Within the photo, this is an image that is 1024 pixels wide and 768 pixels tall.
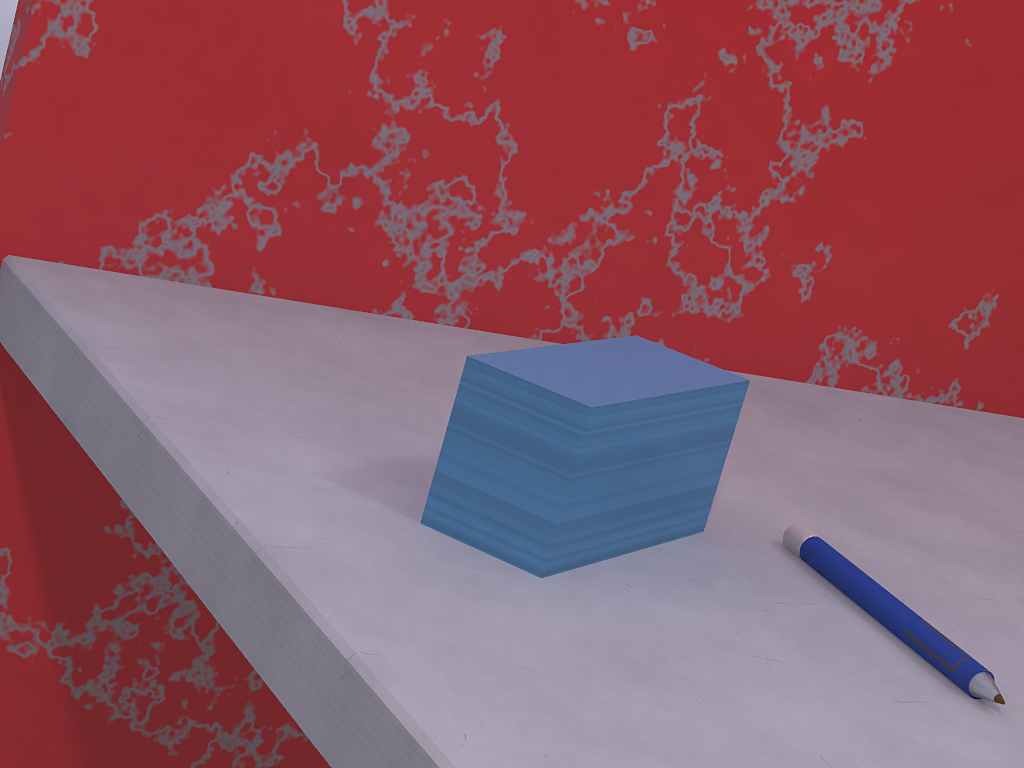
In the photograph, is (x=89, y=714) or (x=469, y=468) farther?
(x=89, y=714)

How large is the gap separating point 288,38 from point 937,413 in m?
0.354

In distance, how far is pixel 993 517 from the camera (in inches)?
37.33

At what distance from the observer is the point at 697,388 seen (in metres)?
0.771

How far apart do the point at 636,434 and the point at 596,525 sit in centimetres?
3.0

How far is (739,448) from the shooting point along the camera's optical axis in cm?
94.3

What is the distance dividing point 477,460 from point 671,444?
0.071 metres

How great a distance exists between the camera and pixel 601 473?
731mm

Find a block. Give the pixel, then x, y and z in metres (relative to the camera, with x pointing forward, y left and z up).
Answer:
(582,451), at (0.714, -0.020, -0.019)

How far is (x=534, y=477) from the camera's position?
2.362ft

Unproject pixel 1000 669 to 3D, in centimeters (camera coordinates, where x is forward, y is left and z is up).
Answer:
(75.9, -14.9, -8.7)

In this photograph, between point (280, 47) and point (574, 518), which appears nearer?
point (574, 518)

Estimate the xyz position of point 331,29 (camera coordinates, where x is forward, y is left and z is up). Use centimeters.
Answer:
(94.6, 6.9, 13.5)

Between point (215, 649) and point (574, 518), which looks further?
point (215, 649)

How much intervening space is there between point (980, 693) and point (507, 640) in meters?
0.149

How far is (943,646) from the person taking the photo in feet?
2.417

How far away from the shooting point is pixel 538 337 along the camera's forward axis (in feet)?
3.377

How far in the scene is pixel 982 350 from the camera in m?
1.131
